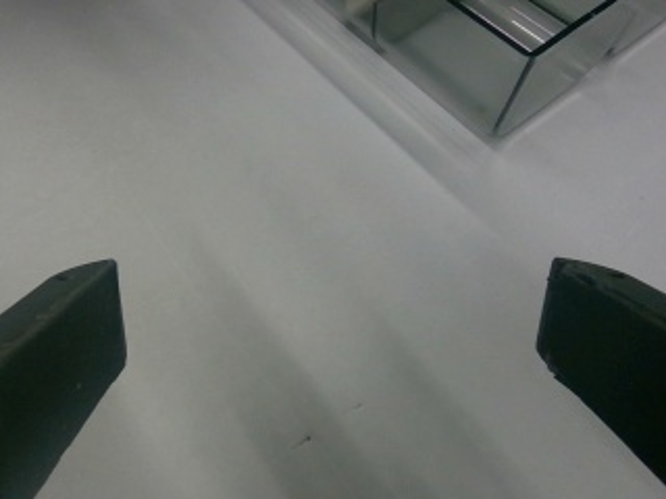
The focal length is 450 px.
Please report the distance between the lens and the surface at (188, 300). 146 mm.
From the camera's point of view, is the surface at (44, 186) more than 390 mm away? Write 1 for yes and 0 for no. 0
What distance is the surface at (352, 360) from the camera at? 139 mm.
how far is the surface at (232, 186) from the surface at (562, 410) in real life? 127 mm.
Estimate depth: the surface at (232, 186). 164 mm.
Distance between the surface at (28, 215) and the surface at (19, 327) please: 124 mm.
